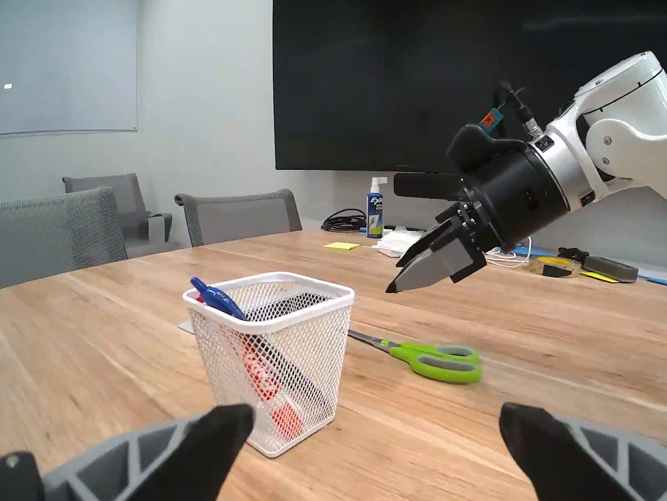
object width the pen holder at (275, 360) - 106mm
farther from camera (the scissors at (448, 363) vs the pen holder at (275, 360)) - The scissors
